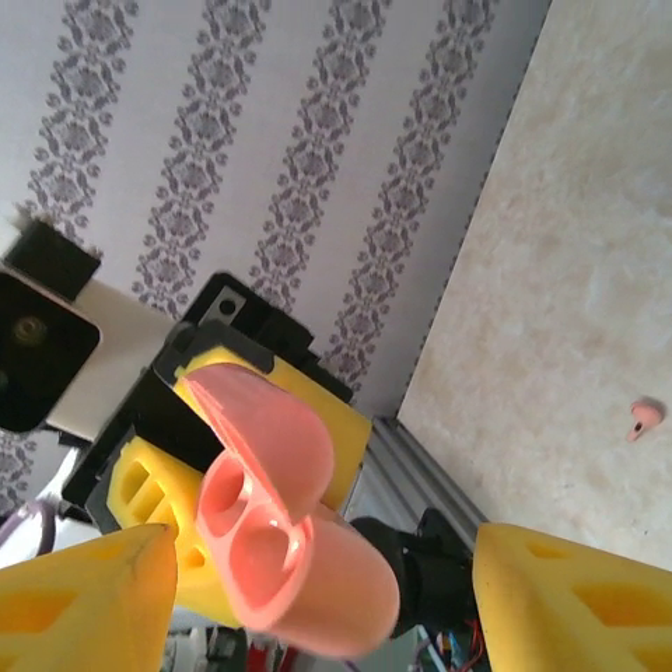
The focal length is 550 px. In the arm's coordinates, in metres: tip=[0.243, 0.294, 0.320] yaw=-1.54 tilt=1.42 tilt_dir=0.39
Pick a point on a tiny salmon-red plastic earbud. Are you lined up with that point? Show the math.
Tiny salmon-red plastic earbud: pixel (647, 412)
Going straight down, the gripper lands at: (326, 550)
Error right in the image ~ -0.116 m, ignoring height (the point only appears right of the landing spot because of the viewpoint)
Error up in the image ~ 0.183 m
Image right, in the arm's axes = (cos(yaw), sin(yaw)) = (cos(-1.54), sin(-1.54)) = (0.031, -1.000)
Image up, in the arm's axes = (-sin(yaw), cos(yaw)) = (1.000, 0.031)
Move = error right * image right + error up * image up = -0.116 * (0.031, -1.000) + 0.183 * (1.000, 0.031) = (0.179, 0.122) m
Target = tip + move = (0.243, 0.294) + (0.179, 0.122) = (0.422, 0.416) m
Length of the move = sqrt(0.179**2 + 0.122**2) = 0.217 m
Lined up (within 0.02 m)? 0.217 >= 0.02, so no
